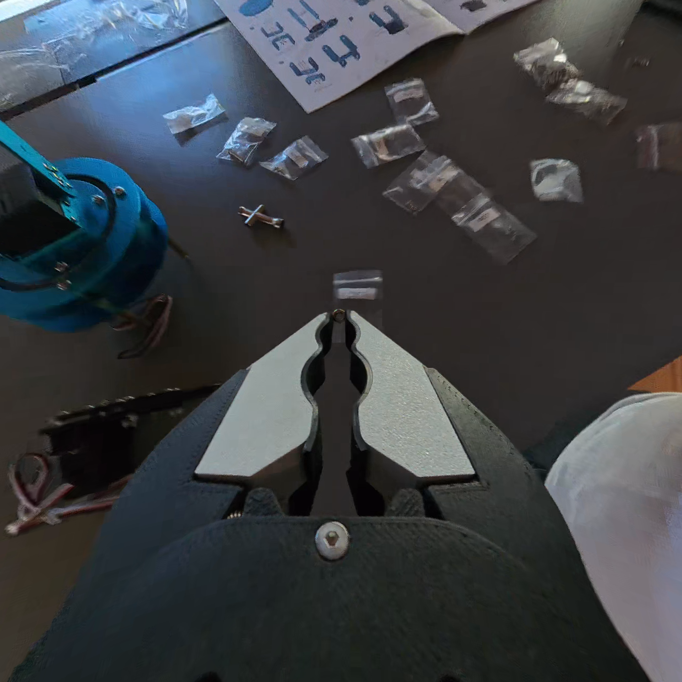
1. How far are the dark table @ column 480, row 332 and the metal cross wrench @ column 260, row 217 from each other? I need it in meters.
0.209 m
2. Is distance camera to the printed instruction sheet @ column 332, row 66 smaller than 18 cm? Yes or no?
no
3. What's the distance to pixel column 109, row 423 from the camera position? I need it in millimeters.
182 mm
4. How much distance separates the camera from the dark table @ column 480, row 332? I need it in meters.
0.215 m
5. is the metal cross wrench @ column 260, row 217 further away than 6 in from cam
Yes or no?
yes
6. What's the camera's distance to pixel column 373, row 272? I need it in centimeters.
23.9 cm
